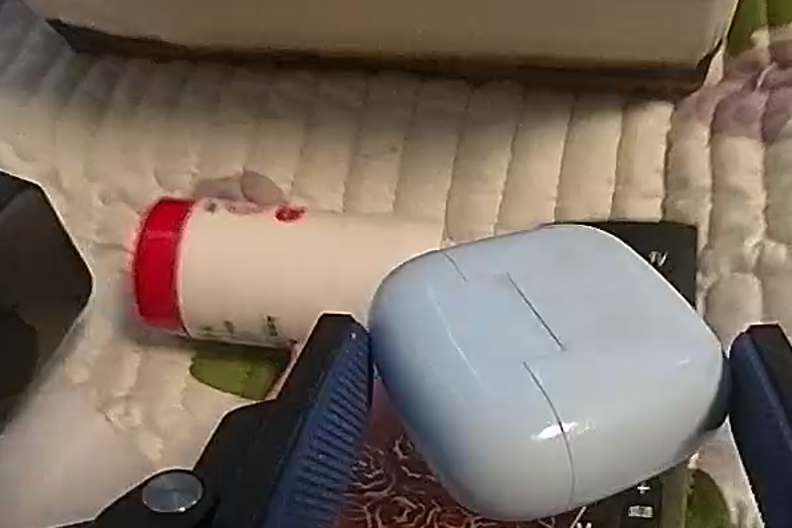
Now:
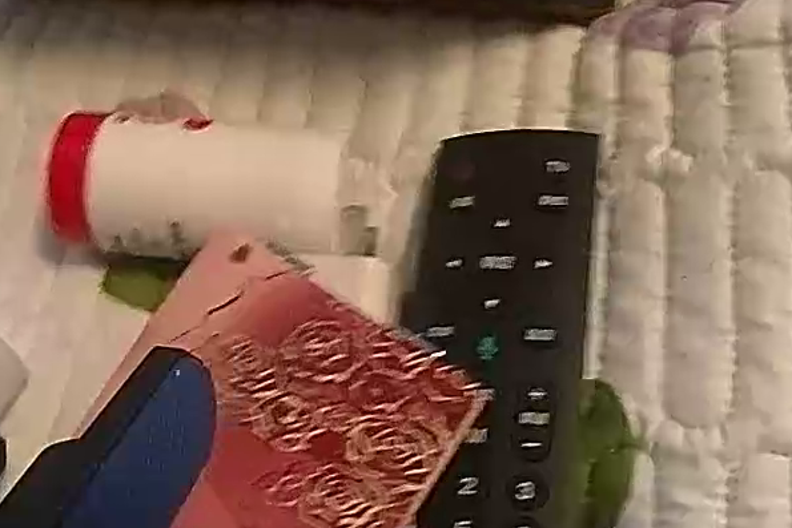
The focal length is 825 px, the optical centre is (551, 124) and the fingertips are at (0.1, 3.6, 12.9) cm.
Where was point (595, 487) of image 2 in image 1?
out of view
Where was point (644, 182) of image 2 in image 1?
[740, 273]
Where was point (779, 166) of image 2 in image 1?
out of view
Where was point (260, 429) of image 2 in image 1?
[374, 527]
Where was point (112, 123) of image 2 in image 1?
[200, 211]
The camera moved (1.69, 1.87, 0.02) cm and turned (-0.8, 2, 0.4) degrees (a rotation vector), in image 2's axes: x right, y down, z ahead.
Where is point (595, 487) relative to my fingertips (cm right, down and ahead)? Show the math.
In image 1: out of view, so can't triangulate
Depth: about 16.0 cm
Right of the camera: about 0.9 cm
Down from the camera: about 7.6 cm
Offset = (right, down, depth) - fingertips = (0.9, 7.6, 16.0) - (0.1, 3.6, 12.9) = (0.8, 4.0, 3.1) cm
Between the fingers? no
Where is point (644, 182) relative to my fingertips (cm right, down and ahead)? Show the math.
In image 1: (740, 273)
Lens distortion: small
Without the rotation = (740, 273) rotated by (0.8, -2, -0.4) degrees = (710, 259)
Parallax in y = 259 - 182 = 77 px
Pixels from centre = 259 - 124 = 135 px
Depth = (focal length * move down - pixels from centre * move ahead) / parallax = (825 * 1.87 - 135 * 0.02) / 77 = (1542.75 - 2.7) / 77 = 1540.05 / 77 = 20.0 cm
Right of the camera = (x - centre x) * depth / focal length = (644 - 551) * 20.0 / 825 = 2.3 cm
Down from the camera = (y - centre y) * depth / focal length = (182 - 124) * 20.0 / 825 = 1.4 cm
Offset = (right, down, depth) - fingertips = (2.3, 1.4, 20.0) - (0.1, 3.6, 12.9) = (2.2, -2.2, 7.1) cm
Between the fingers? no
